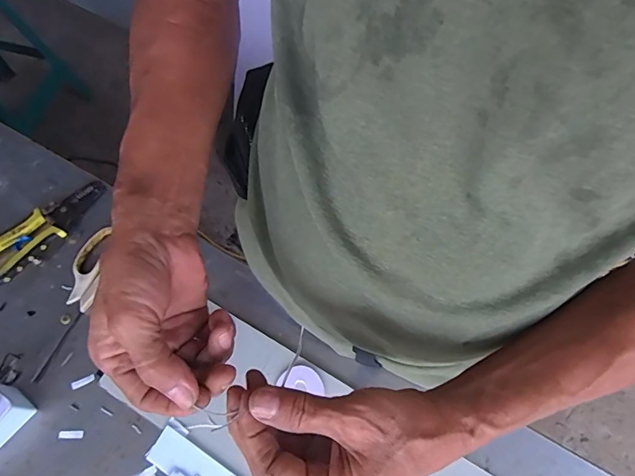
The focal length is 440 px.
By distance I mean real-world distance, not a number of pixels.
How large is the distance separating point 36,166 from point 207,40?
0.382 m

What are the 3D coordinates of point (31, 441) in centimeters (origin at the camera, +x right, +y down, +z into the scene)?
(-30.1, 21.5, 45.8)

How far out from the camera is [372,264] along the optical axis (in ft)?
0.934

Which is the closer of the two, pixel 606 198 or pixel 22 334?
pixel 606 198

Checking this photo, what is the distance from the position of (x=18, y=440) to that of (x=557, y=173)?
0.554m

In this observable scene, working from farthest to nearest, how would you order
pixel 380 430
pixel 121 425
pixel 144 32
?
pixel 121 425 > pixel 144 32 > pixel 380 430

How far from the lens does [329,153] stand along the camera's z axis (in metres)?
0.287

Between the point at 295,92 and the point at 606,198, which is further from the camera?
the point at 295,92

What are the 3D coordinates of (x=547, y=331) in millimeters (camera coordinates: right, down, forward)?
(156, 64, 297)

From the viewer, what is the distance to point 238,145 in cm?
44.0

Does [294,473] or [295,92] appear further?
[295,92]

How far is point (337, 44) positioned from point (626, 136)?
13.6 cm

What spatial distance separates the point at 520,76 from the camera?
0.622 feet

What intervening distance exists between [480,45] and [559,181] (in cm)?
8.7

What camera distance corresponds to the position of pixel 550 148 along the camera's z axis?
212 millimetres

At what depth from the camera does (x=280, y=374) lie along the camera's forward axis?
471 millimetres

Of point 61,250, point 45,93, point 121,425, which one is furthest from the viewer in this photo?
point 45,93

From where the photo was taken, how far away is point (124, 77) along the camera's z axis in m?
1.763

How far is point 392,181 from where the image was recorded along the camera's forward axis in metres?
0.263

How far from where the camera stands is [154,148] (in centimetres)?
32.0

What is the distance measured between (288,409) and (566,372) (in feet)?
0.576

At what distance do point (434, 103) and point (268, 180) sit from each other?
0.489 ft

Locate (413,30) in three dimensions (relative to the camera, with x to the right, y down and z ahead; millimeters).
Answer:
(42, -90, 197)
